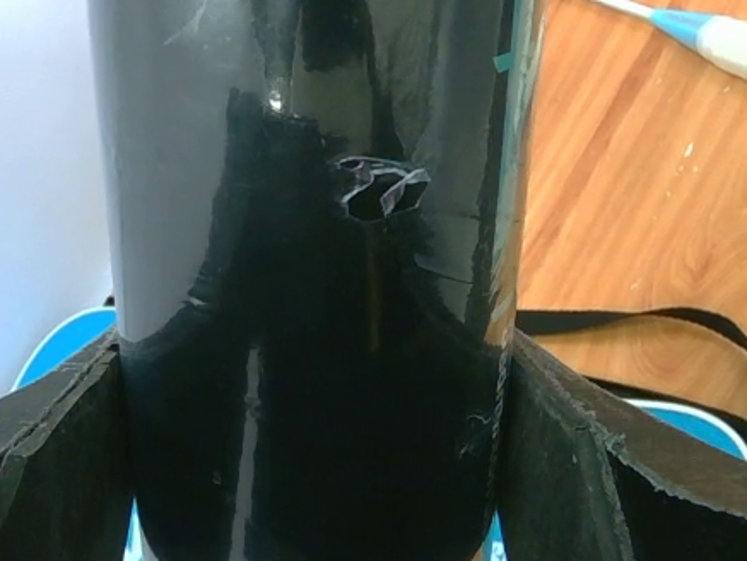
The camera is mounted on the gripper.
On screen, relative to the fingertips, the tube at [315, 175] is higher.
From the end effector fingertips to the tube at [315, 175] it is 7 cm.
